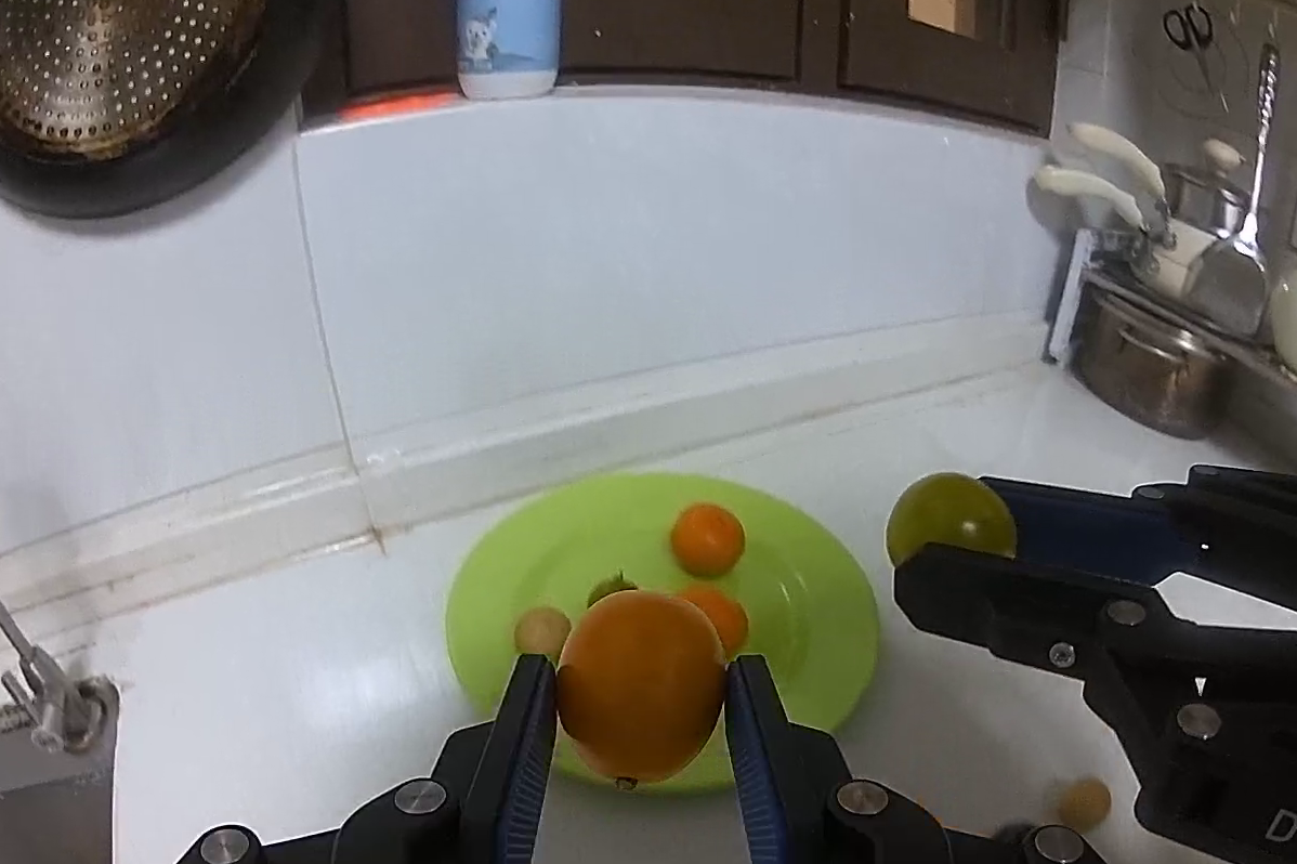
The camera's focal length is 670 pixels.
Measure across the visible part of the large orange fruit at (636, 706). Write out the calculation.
True size ≈ 3.5 cm
Opposite edges: (627, 779), (652, 591)
Apparent size = √((652 − 627)² + (779 − 591)²) = 190 px
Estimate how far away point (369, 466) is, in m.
0.385
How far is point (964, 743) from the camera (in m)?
0.278
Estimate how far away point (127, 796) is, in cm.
23.3
